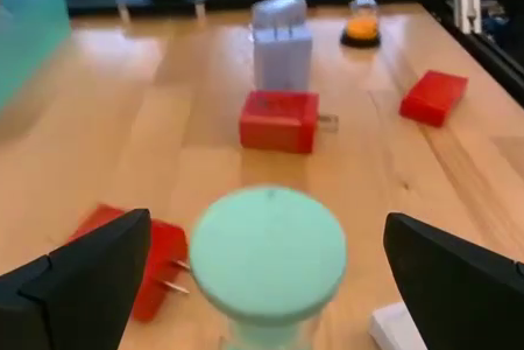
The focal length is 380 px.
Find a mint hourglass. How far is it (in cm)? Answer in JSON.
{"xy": [270, 253], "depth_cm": 10.3}
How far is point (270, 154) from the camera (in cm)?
28.7
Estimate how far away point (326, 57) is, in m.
0.41
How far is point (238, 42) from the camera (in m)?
0.45
